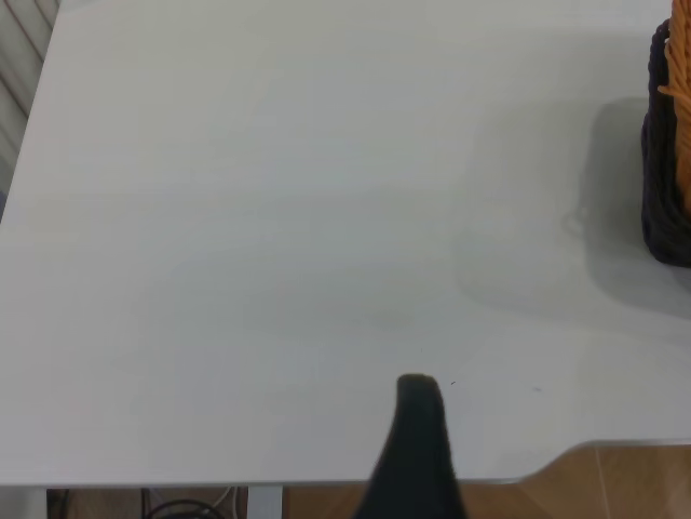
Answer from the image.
lens-to-spot at (161, 450) distance (millimetres): 469
depth margin the spot at (434, 57) over the spot at (46, 241) (millimetres): 83
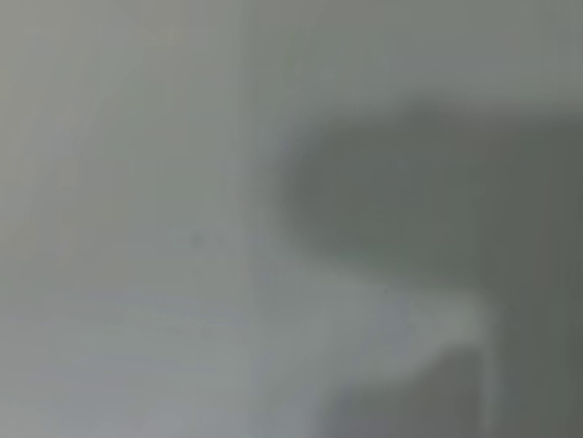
lens-to-spot at (354, 246) distance (millimetres): 240
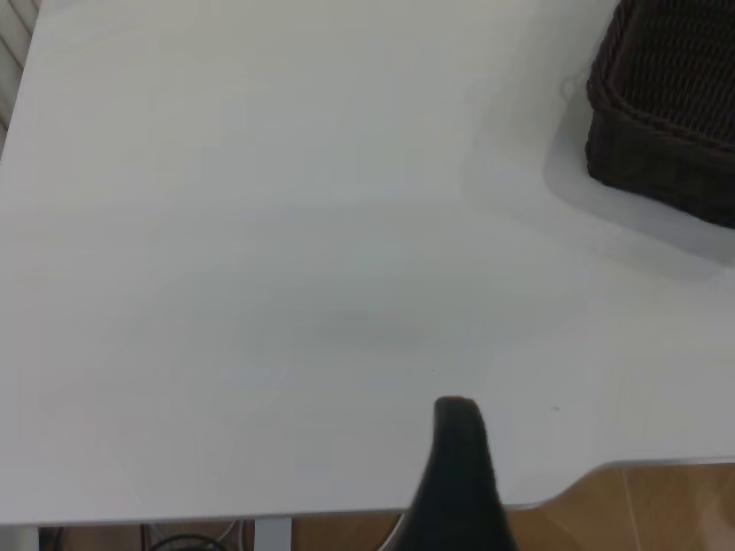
lens-to-spot at (377, 220) distance (millimetres): 555
